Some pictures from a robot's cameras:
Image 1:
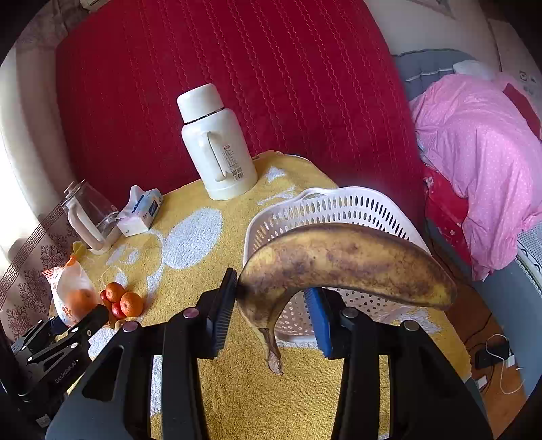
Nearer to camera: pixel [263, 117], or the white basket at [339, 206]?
white basket at [339, 206]
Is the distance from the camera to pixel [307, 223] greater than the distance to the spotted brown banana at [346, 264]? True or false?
true
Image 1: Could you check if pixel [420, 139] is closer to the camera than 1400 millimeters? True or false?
true
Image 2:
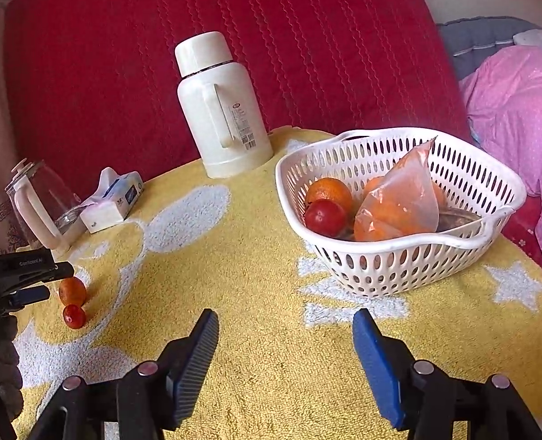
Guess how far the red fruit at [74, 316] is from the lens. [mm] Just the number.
231
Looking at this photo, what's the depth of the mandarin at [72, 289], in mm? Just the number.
259
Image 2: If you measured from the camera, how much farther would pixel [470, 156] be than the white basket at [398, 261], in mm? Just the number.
54
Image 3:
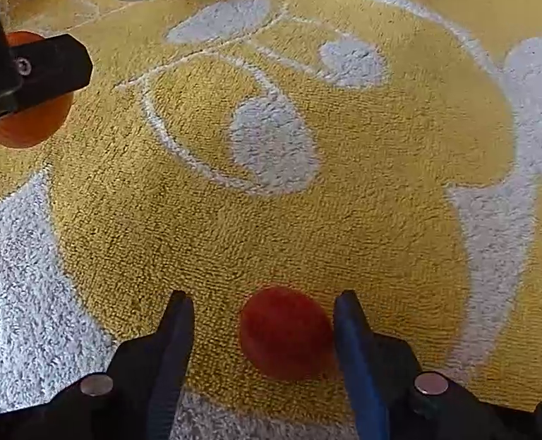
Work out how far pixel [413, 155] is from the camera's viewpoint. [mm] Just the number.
175
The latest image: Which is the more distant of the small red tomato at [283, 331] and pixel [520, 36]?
pixel [520, 36]
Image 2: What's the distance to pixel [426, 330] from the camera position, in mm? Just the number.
140
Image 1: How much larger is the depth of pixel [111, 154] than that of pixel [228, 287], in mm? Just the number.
637
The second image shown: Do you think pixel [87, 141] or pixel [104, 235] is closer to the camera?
pixel [104, 235]
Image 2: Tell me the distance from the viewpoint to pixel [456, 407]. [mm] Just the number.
53
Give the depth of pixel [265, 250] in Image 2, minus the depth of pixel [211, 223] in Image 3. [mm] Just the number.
86
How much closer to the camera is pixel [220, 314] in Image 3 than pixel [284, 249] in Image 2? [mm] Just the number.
102
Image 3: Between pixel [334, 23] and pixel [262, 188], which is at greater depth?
pixel [334, 23]
